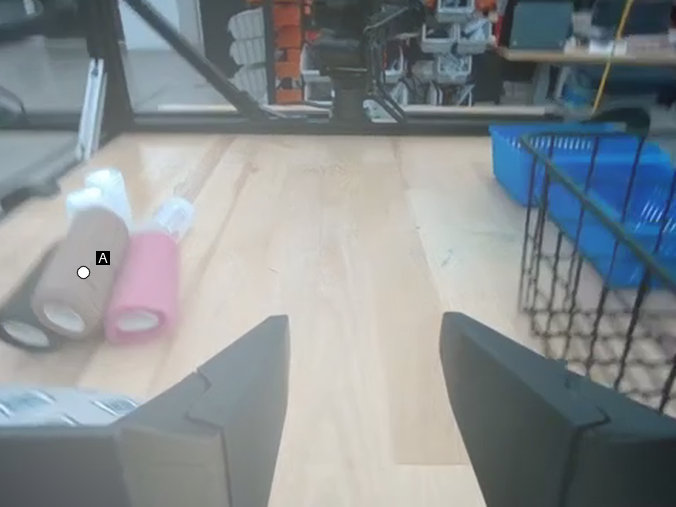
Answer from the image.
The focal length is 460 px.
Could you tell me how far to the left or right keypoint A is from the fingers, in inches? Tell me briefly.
Just about 6.4 inches to the left.

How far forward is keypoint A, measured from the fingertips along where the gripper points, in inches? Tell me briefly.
Keypoint A: 6.8 inches.

